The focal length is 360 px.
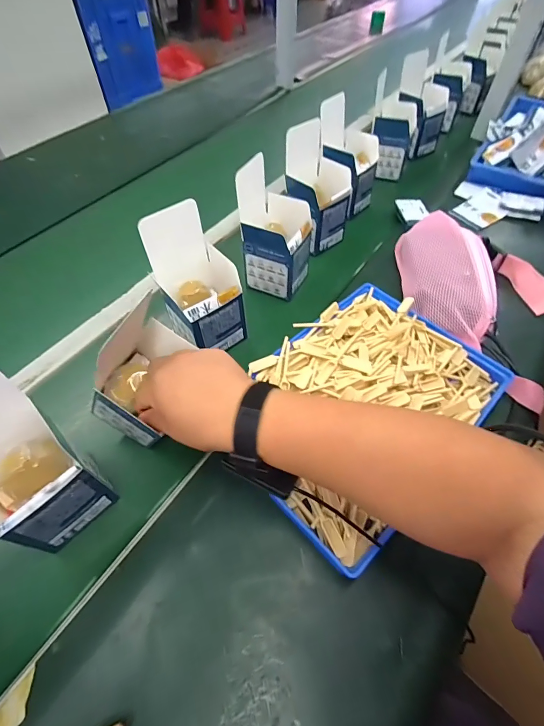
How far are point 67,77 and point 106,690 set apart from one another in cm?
238.8

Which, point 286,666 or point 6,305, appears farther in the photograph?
point 6,305

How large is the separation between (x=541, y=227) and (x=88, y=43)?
218.3 centimetres

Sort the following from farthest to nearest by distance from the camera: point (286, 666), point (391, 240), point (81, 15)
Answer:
point (81, 15), point (391, 240), point (286, 666)

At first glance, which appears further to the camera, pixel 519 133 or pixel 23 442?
pixel 519 133

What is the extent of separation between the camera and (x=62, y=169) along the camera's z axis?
86.7 centimetres

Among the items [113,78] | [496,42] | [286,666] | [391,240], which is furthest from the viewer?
[113,78]

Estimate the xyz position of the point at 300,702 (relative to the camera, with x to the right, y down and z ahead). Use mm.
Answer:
(25, 290, 306)

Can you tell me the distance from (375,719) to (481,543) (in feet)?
0.617

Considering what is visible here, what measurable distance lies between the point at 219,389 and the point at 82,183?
87.6 cm

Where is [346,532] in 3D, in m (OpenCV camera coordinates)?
(0.072, 0.163, 0.346)

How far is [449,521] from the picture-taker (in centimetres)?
25.4

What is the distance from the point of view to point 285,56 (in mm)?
1004

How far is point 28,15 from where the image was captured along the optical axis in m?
1.529

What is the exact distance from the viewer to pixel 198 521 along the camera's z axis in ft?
1.275

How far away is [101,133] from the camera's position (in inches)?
33.56

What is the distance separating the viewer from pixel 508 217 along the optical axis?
0.710m

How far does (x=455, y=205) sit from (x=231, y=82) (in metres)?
0.781

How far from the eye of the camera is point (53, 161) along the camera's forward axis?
85.1cm

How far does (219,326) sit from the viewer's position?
1.555 ft

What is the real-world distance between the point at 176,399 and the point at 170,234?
240 millimetres

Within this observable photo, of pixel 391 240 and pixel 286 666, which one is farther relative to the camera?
pixel 391 240

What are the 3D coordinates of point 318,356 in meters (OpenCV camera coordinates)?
(0.059, -0.008, 0.455)
